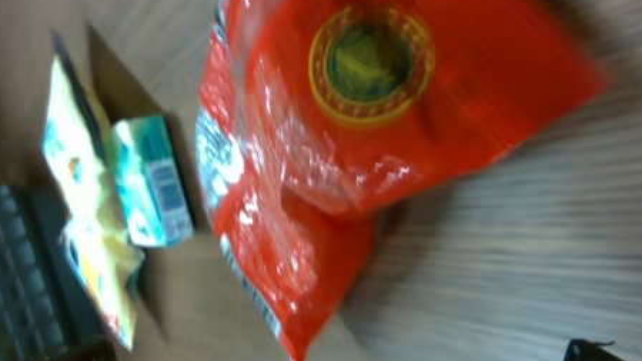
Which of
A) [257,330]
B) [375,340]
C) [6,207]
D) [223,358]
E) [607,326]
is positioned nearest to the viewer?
[607,326]

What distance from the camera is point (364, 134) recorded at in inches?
4.44

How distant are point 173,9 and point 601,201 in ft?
0.690

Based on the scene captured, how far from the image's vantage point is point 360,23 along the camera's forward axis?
11.3 cm

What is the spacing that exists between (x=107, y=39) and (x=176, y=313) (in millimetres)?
205

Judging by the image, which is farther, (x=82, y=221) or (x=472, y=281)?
(x=82, y=221)

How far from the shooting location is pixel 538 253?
0.120 meters

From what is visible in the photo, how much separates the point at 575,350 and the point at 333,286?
0.079 metres

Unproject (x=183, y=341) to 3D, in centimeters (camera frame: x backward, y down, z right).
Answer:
(-36.8, 12.8, -10.9)

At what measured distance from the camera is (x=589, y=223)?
10.7 cm

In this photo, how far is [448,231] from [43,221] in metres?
0.586

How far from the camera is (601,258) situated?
108mm

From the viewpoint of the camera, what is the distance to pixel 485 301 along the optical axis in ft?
0.449

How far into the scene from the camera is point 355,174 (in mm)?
115

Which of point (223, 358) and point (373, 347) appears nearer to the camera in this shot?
point (373, 347)

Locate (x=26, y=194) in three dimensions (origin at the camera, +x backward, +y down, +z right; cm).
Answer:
(-58.3, 1.8, -36.4)

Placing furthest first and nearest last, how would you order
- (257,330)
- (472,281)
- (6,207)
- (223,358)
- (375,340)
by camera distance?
1. (6,207)
2. (223,358)
3. (257,330)
4. (375,340)
5. (472,281)

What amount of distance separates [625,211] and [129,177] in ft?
0.817

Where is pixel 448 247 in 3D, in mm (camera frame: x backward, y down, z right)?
(-142, 21, 40)

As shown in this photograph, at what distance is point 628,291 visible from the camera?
0.343ft

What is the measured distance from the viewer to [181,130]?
0.265 meters

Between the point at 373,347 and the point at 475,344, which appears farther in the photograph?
the point at 373,347

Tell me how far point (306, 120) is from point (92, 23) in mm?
277
